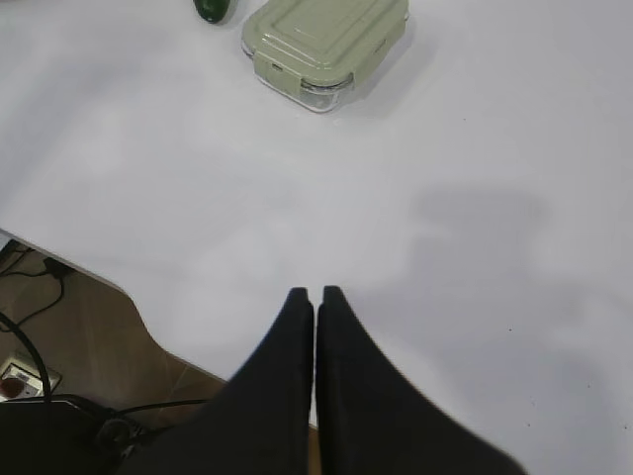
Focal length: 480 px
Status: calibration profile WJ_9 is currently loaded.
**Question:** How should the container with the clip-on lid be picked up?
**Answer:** Grip it gently by opposite sides.

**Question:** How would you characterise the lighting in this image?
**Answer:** The lighting is soft, with diffuse shadows falling across the white surface.

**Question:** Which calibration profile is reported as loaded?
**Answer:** WJ_9

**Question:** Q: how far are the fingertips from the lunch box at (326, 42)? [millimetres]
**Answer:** 308 millimeters

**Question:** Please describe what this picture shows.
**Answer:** The picture shows a white tabletop holding a clear container with a pale green lid and part of a dark green object, with dark gripper fingers in the foreground and cables on a brown floor below.

